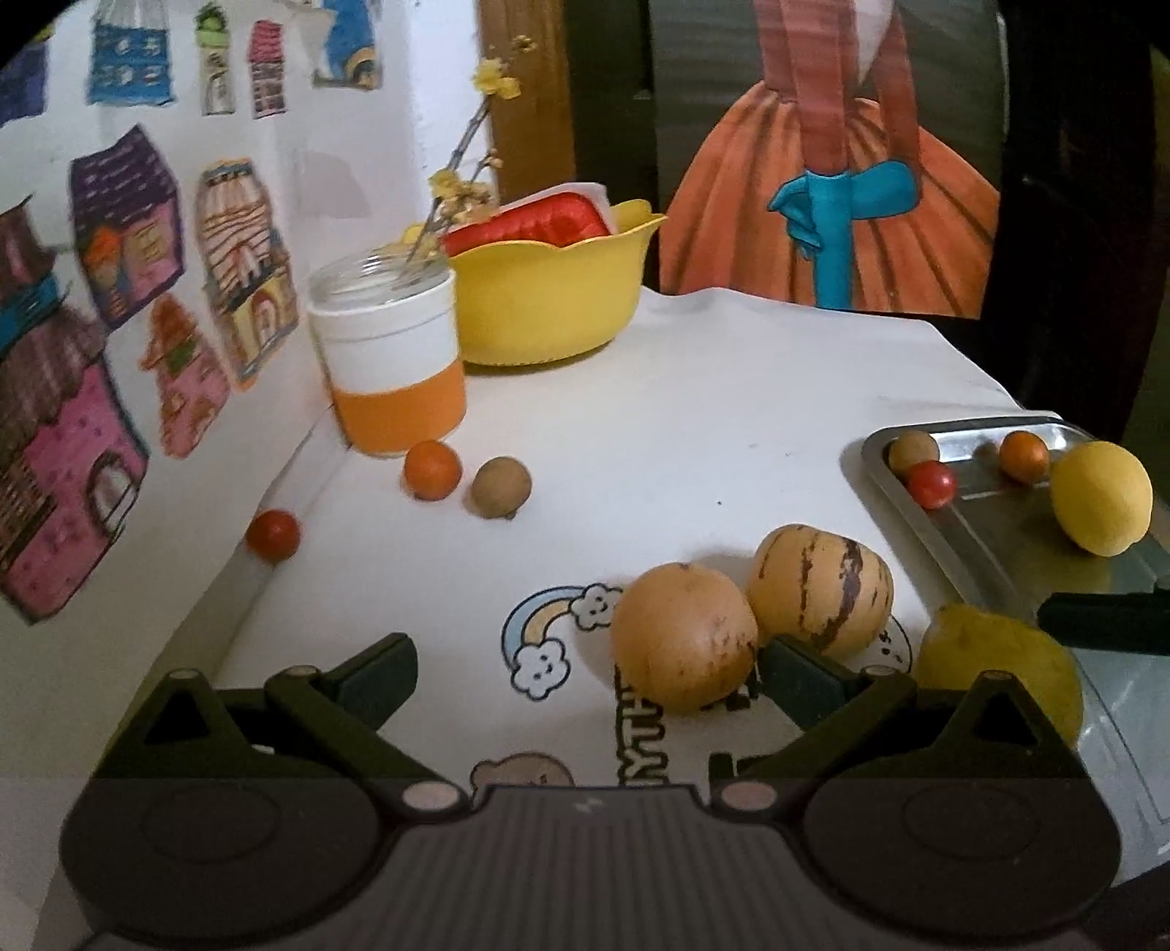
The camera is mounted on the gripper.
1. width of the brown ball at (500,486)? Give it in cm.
2.6 cm
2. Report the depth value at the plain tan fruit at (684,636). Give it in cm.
15.0 cm
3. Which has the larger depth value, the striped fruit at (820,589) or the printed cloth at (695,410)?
The printed cloth
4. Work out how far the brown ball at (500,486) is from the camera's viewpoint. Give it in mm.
243 mm
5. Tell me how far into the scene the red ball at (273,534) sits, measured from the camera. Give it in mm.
218 mm
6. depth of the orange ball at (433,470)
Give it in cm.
25.5 cm
